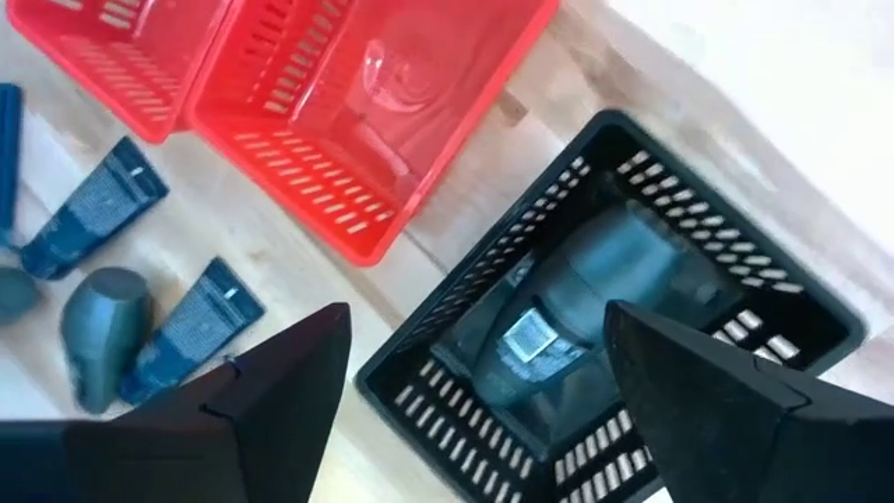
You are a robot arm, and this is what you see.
### How far must the end effector move forward until its tips are level with the dark basket seen at (781, 302)?
approximately 5.0 centimeters

### Give the lateral move that would center the gripper on the dark basket seen at (781, 302).
right by 11.1 centimeters

